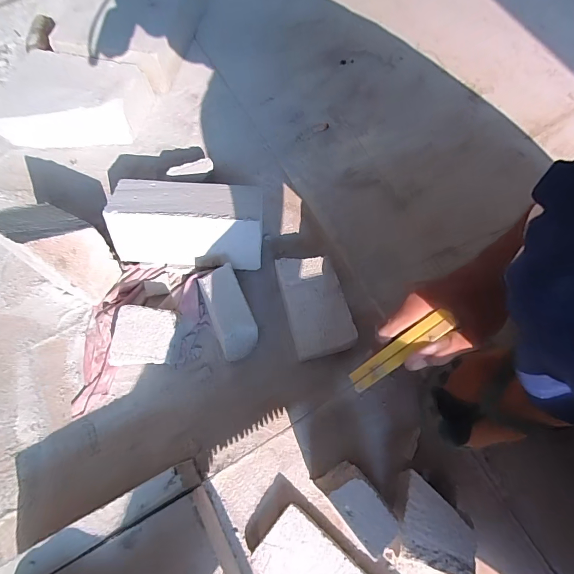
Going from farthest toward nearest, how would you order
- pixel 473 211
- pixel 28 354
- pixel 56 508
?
1. pixel 473 211
2. pixel 28 354
3. pixel 56 508

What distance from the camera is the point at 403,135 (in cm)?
63.5

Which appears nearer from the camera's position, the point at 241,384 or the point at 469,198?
the point at 241,384

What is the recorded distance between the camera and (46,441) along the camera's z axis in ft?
1.455

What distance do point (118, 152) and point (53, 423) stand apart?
0.422m

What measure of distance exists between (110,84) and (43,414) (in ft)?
1.612

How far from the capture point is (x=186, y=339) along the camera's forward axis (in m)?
0.488

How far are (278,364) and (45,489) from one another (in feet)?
1.015

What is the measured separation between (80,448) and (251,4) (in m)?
0.845

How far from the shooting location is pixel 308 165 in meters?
0.615

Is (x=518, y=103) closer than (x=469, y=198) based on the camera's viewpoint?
No

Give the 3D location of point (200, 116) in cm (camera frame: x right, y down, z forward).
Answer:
(-15.4, -30.2, 64.0)

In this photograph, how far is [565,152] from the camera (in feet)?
2.095

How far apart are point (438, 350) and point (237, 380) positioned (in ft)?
0.791

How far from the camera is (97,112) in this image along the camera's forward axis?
54.9 centimetres

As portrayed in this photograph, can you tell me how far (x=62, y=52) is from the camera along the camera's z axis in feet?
1.894

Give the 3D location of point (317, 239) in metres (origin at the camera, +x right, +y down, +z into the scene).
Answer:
(0.045, -0.072, 0.556)

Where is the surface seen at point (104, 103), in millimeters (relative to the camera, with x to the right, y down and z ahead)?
(-277, -279, 540)

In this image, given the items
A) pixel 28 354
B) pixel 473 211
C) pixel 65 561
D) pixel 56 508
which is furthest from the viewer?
pixel 473 211

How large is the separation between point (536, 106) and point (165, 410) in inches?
31.43

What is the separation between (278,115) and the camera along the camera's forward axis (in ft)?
2.127

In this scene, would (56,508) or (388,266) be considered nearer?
(56,508)

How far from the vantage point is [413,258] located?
560mm
